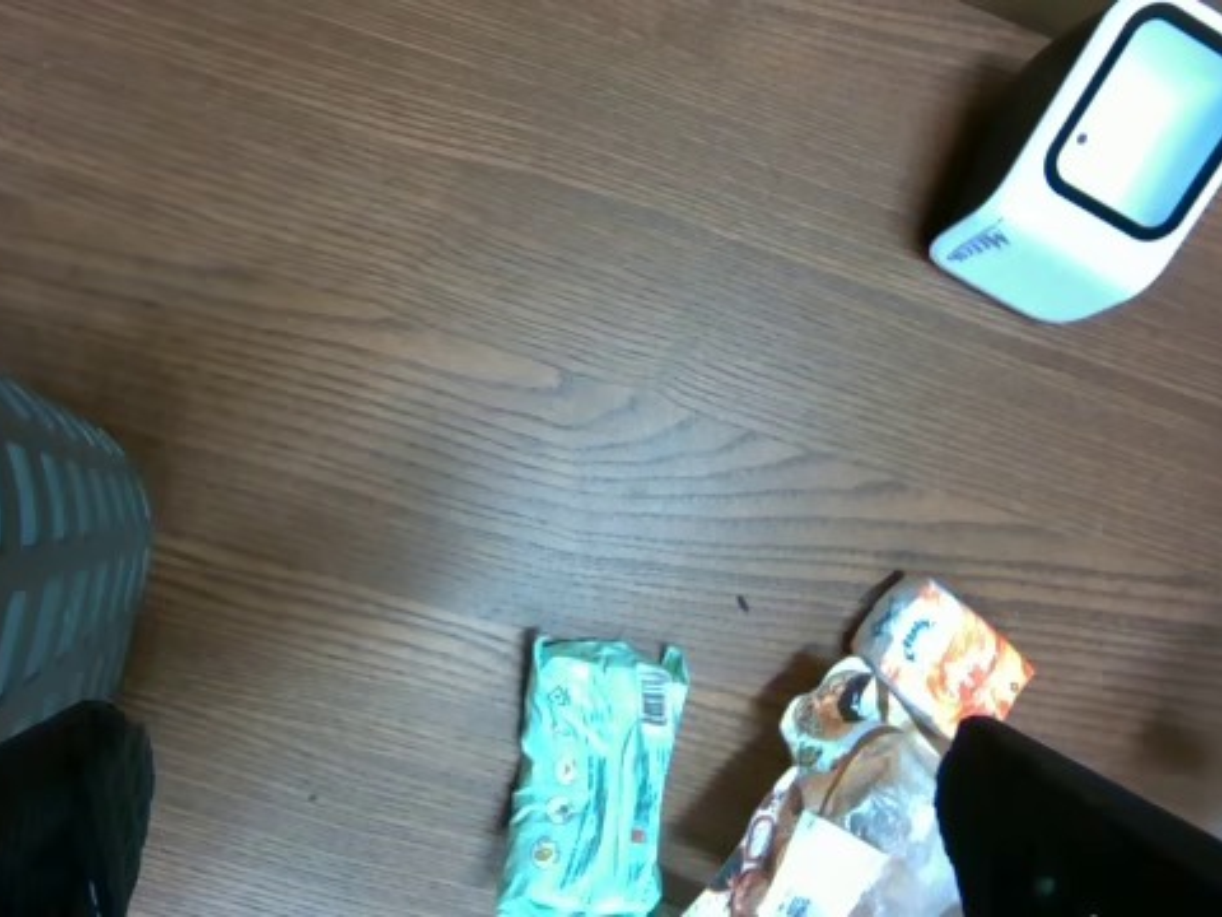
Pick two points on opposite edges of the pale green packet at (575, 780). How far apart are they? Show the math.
Real size ≈ 6.3 cm
Opposite edges: (520, 773), (662, 791)
Size in the image = √((662 - 520)² + (791 - 773)²) = 143 px
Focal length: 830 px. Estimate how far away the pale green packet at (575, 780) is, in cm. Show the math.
Depth = focal length × real size / size in the image = 830 × 6.3 / 143 = 36.6 cm
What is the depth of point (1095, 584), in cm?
43.6
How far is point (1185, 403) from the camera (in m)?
0.448
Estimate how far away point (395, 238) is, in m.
0.387
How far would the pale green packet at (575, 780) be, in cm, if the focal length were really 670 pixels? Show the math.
Depth = focal length × real size / size in the image = 670 × 6.3 / 143 = 29.5 cm
